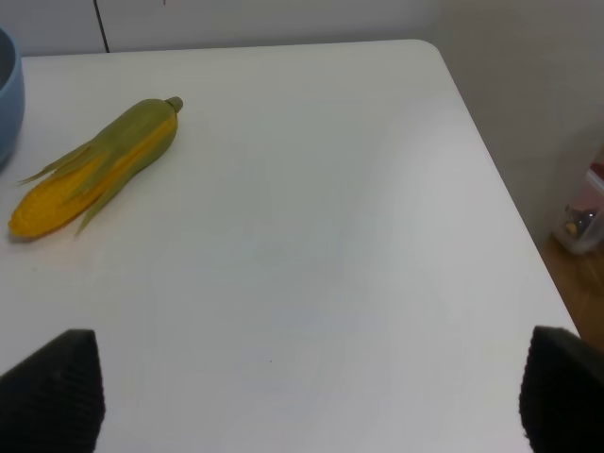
Does point (x=523, y=124) appear closer to the camera than point (x=19, y=63) in this picture? Yes or no?

No

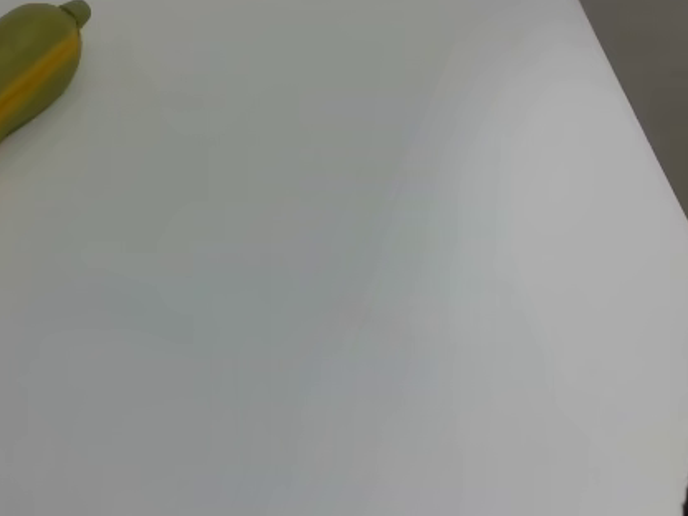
Does point (x=270, y=437) appear closer to the camera than point (x=237, y=234) in this picture? Yes or no?

Yes

